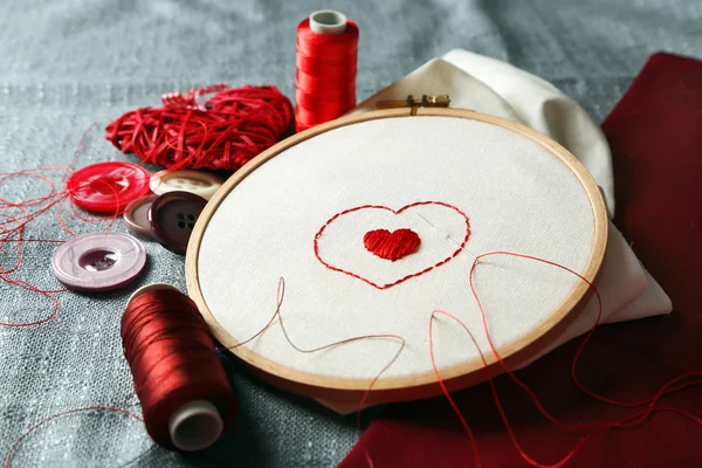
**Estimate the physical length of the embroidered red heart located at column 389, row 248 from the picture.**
around 6.0 cm

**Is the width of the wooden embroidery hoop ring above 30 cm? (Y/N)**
N

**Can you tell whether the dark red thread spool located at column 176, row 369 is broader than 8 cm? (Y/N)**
N

